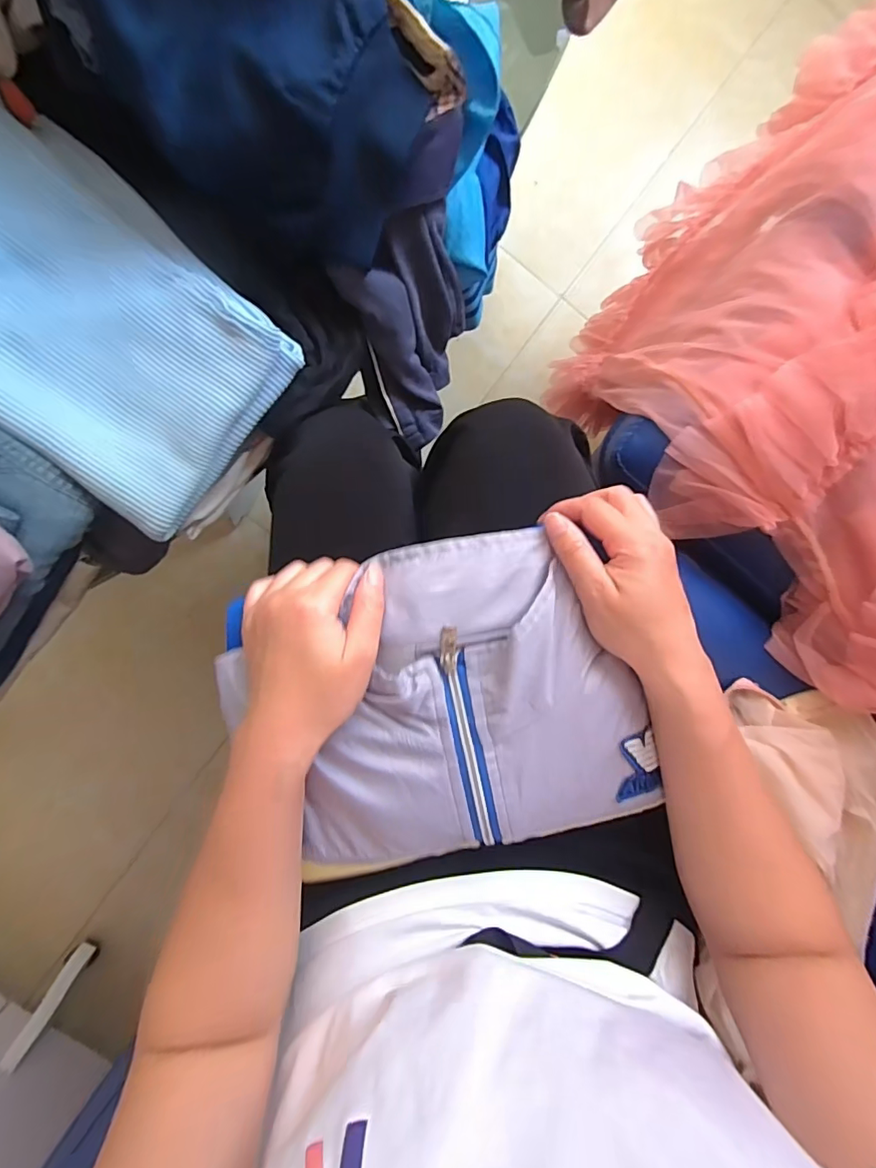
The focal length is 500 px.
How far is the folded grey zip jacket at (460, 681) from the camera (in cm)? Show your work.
Opposite edges: (305, 778), (660, 778)
True size ≈ 22.4 cm
Apparent size = 660 − 305 = 355 px
Depth = focal length × true size ÷ apparent size = 500 × 22.4 ÷ 355 = 31.5 cm
